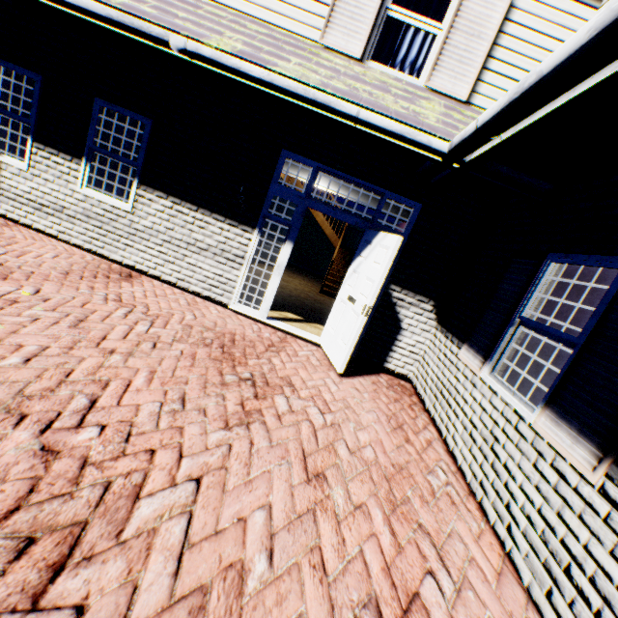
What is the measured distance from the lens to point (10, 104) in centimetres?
564

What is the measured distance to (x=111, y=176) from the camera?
18.9 feet

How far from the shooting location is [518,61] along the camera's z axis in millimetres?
4648

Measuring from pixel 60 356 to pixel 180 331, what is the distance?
1.51 m

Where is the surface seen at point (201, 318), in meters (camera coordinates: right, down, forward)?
(-1.73, 0.15, 4.98)

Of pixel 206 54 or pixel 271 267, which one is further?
pixel 271 267

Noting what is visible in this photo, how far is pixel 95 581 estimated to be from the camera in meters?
1.43

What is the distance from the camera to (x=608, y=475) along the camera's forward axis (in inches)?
81.0

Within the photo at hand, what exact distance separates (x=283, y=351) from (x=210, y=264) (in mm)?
2173

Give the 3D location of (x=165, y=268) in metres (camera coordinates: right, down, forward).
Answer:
(-2.69, -0.75, 5.79)

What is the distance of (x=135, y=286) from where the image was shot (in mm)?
5184

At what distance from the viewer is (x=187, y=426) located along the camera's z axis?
2600 mm

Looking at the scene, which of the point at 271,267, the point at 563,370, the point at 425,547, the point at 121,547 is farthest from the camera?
the point at 271,267

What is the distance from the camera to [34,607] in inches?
50.4

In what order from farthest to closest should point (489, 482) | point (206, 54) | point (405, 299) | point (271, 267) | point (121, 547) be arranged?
1. point (271, 267)
2. point (405, 299)
3. point (206, 54)
4. point (489, 482)
5. point (121, 547)

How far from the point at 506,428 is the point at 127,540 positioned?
3.26m

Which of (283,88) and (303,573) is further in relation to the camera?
(283,88)

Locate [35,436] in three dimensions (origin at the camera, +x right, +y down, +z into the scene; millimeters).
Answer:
(-1756, 821, 1982)

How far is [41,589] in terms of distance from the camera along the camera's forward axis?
1.34 m

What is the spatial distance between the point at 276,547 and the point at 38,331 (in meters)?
2.94

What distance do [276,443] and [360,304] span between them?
100 inches

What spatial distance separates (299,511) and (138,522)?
1055 mm

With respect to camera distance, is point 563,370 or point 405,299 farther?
point 405,299
